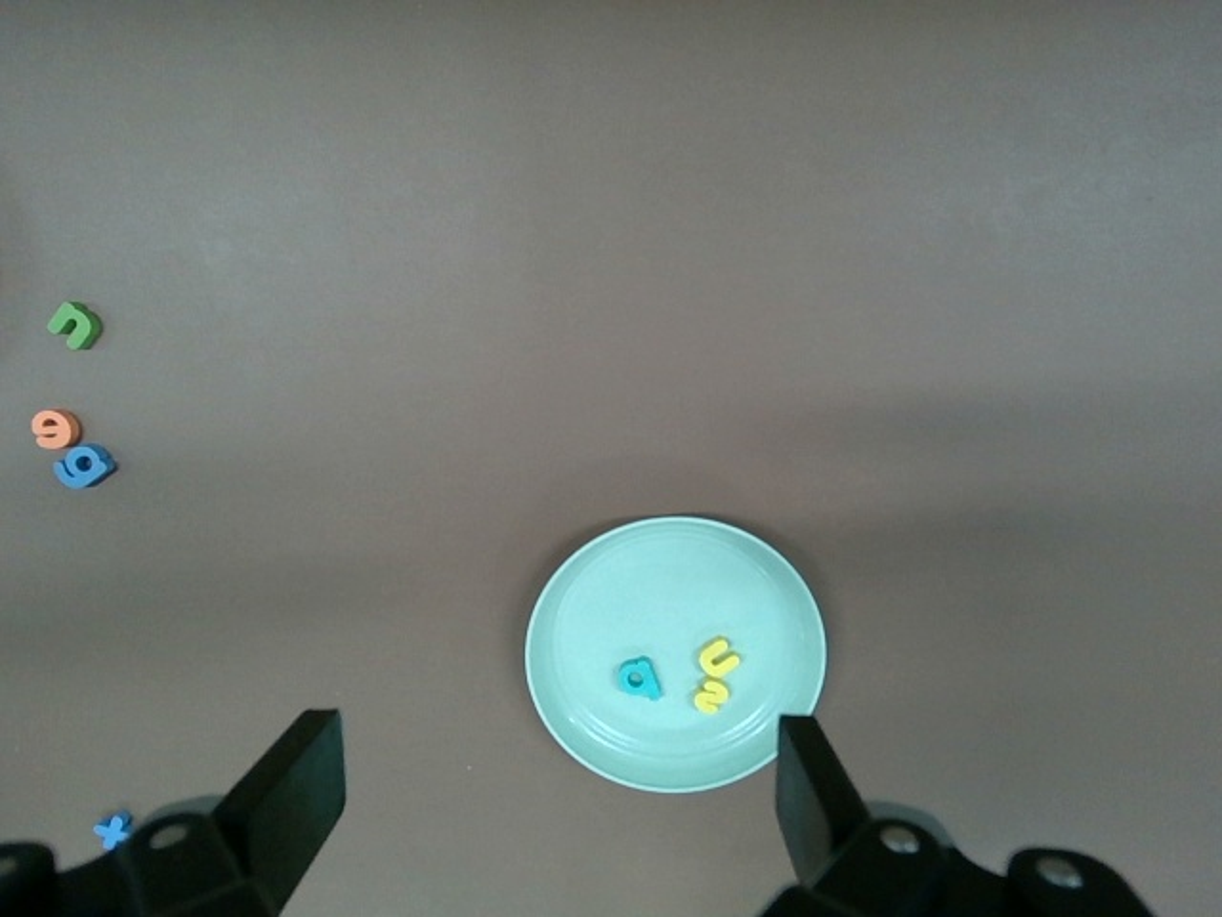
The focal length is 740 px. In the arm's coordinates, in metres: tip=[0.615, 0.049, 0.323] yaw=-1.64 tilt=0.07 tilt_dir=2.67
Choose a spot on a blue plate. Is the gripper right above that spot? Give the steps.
Blue plate: pixel (659, 587)
Spot straight below the gripper: (608, 461)
Gap right in the image ≈ 0.034 m
Gap up in the image ≈ -0.086 m
Image right, in the arm's axes = (cos(yaw), sin(yaw)) = (cos(-1.64), sin(-1.64)) = (-0.069, -0.998)
Image up, in the arm's axes = (-sin(yaw), cos(yaw)) = (0.998, -0.069)
Move = gap right × image right + gap up × image up = 0.034 × (-0.069, -0.998) + (-0.086) × (0.998, -0.069) = (-0.088, -0.028) m
New position = tip + move = (0.615, 0.049) + (-0.088, -0.028) = (0.527, 0.021) m
Distance to move = √((-0.088)² + (-0.028)²) = 0.092 m
Lined up (within 0.02 m)? 0.092 ≥ 0.02, so no
